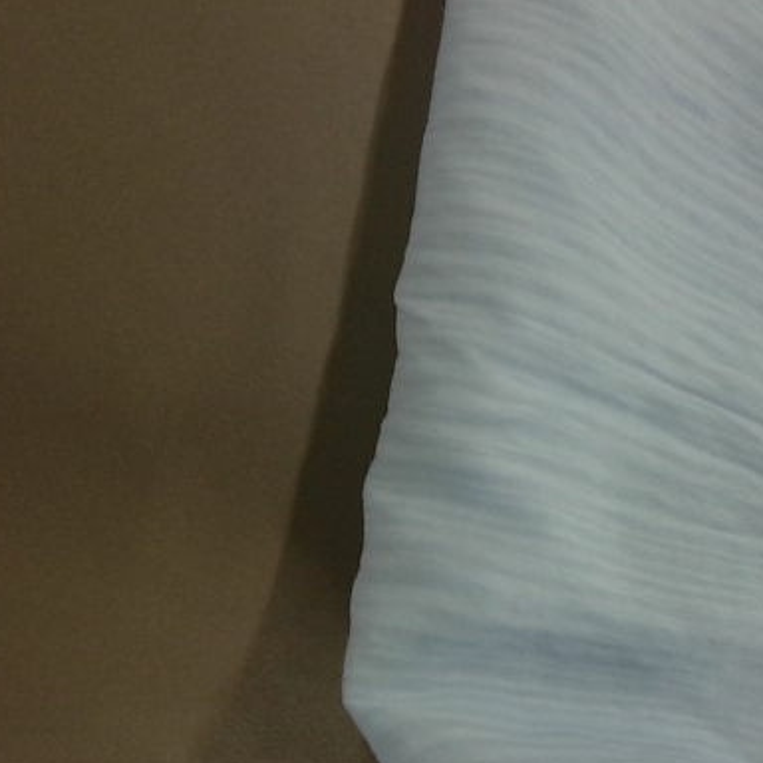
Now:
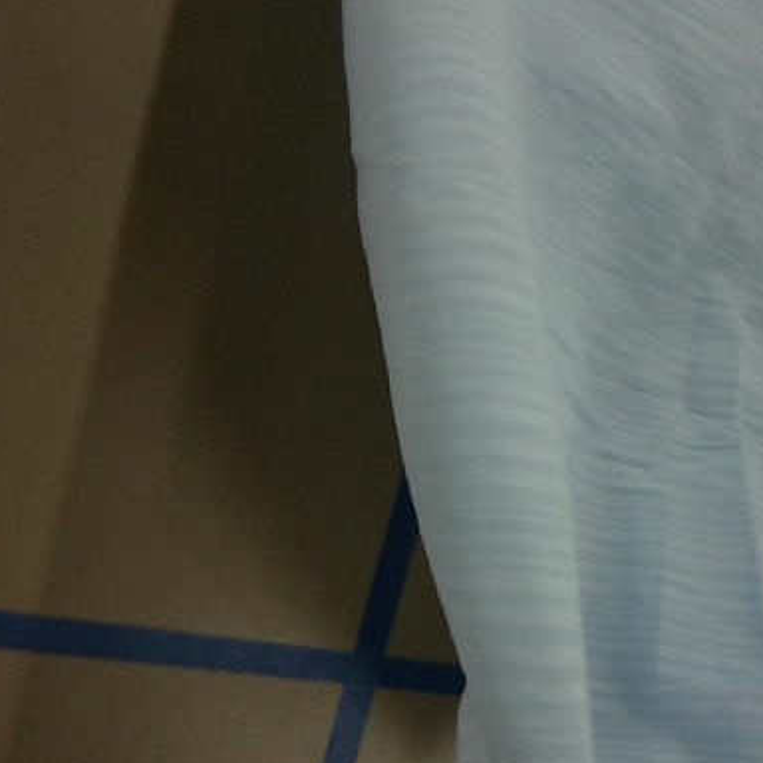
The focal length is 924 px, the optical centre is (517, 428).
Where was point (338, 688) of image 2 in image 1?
out of view
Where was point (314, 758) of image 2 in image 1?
out of view
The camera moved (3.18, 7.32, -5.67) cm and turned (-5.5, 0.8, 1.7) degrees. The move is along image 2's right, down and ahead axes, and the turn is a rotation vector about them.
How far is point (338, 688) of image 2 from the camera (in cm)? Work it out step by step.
In image 1: out of view, so can't triangulate
Depth by eye ≈ 26.6 cm
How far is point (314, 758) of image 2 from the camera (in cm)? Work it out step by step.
In image 1: out of view, so can't triangulate
Depth by eye ≈ 26.6 cm
